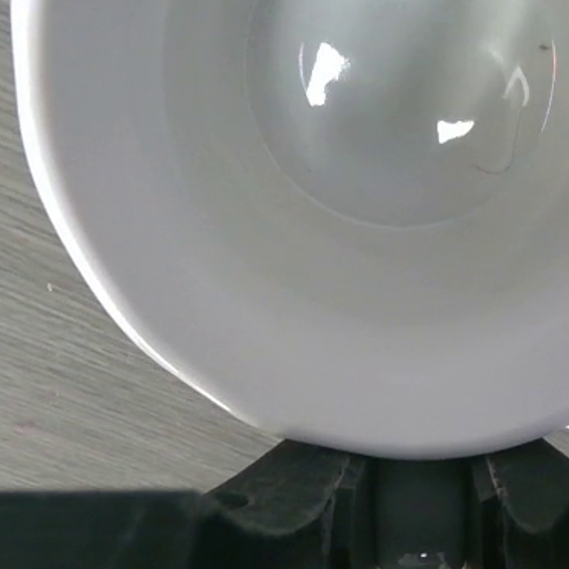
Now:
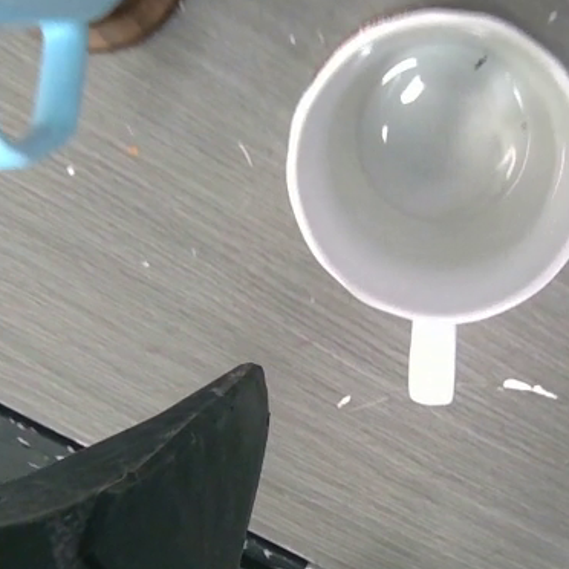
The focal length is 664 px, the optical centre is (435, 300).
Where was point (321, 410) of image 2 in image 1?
hidden
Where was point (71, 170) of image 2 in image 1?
out of view
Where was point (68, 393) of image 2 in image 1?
out of view
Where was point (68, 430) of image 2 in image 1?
out of view
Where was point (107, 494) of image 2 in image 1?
on the gripper
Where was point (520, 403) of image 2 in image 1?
hidden
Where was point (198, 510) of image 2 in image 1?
on the gripper
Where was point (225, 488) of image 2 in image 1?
on the gripper
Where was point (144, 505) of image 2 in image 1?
on the gripper
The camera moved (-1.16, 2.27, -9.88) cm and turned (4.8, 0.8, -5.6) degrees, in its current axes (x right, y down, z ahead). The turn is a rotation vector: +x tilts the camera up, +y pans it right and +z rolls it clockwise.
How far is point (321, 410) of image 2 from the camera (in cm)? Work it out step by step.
In image 1: hidden, so can't triangulate
Estimated depth ≈ 32.7 cm
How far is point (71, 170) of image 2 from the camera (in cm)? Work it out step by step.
In image 1: out of view, so can't triangulate
Estimated depth ≈ 28.4 cm
